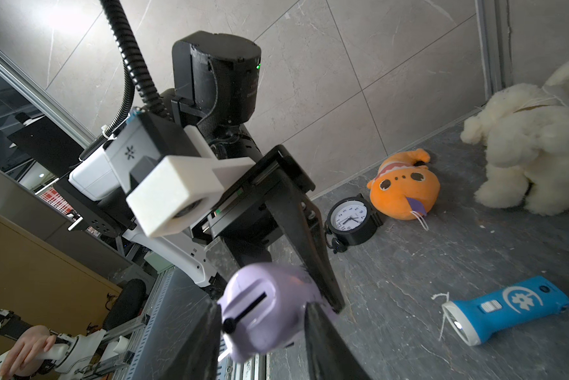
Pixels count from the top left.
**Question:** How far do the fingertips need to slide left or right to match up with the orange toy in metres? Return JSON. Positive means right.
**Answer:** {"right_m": 0.255}

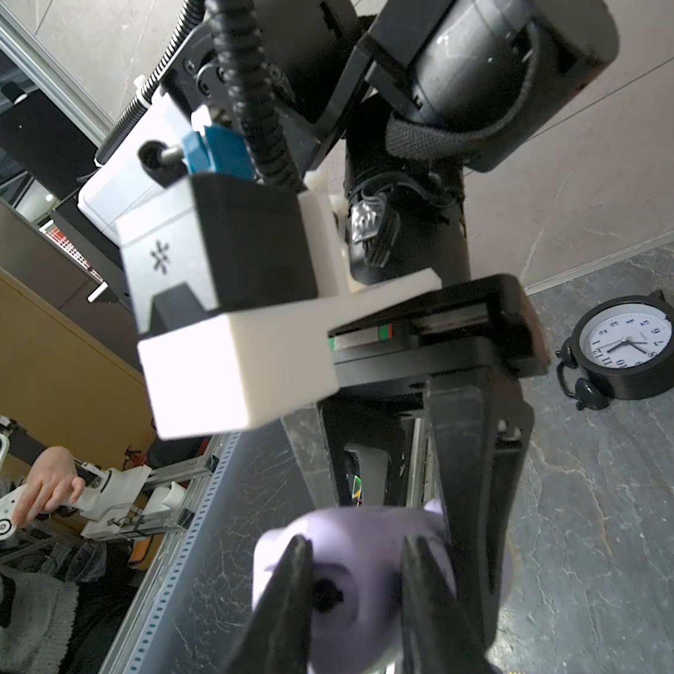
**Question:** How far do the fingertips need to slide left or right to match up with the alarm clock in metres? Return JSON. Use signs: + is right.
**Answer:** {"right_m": 0.281}

